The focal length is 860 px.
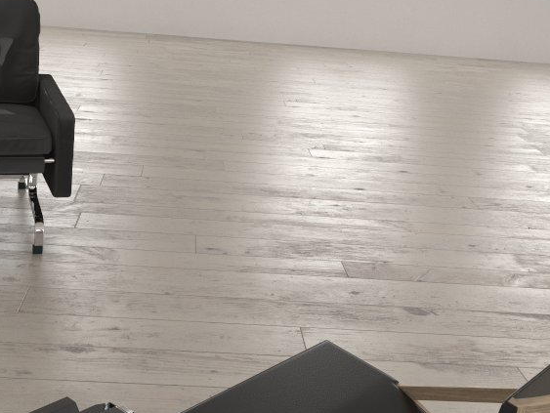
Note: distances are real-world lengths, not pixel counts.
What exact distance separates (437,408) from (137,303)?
44.3 inches

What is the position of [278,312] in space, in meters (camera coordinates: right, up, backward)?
(0.01, -0.38, -3.25)

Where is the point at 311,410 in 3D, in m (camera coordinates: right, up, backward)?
(0.07, -0.42, -1.87)

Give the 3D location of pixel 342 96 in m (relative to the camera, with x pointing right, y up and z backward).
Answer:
(0.60, 0.98, -7.63)

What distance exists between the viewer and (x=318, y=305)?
3347 millimetres

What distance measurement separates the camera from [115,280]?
11.1 feet

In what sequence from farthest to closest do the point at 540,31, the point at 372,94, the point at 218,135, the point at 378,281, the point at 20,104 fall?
the point at 540,31
the point at 372,94
the point at 218,135
the point at 20,104
the point at 378,281

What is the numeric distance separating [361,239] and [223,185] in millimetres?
962

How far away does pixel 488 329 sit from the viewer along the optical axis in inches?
130

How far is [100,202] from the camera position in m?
4.23

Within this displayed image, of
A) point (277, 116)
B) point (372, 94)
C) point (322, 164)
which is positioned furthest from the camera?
point (372, 94)

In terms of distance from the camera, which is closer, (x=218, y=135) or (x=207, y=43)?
(x=218, y=135)

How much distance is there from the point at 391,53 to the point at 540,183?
579 cm

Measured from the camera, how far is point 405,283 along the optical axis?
3.63m

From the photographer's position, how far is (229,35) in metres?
10.8

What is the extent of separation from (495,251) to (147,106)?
3.21 metres

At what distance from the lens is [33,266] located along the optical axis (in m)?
3.43

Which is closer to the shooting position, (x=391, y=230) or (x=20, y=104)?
(x=20, y=104)

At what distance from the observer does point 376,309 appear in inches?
132

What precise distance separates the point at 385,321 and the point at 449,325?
24 cm

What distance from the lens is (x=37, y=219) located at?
3.55m

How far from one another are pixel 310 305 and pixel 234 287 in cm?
30

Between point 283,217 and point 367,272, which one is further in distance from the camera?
point 283,217
